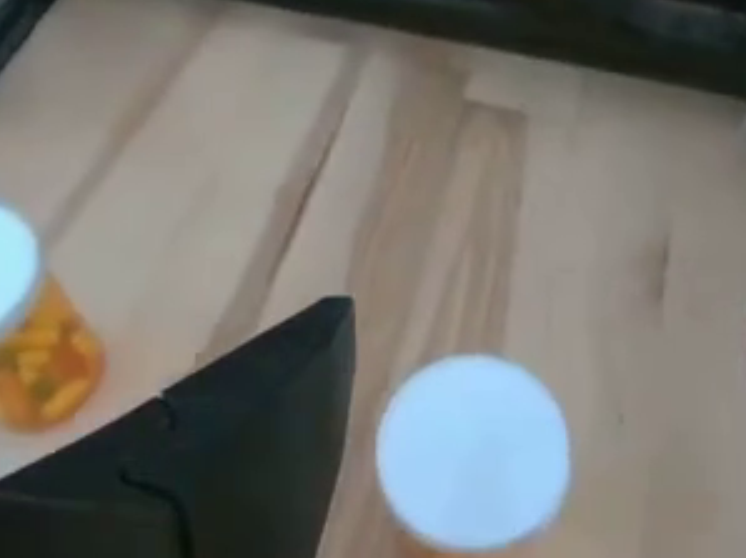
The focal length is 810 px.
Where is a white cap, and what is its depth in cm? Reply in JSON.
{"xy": [471, 441], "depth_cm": 18.7}
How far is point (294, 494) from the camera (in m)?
0.082
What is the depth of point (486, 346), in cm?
27.4
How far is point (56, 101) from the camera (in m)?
0.326
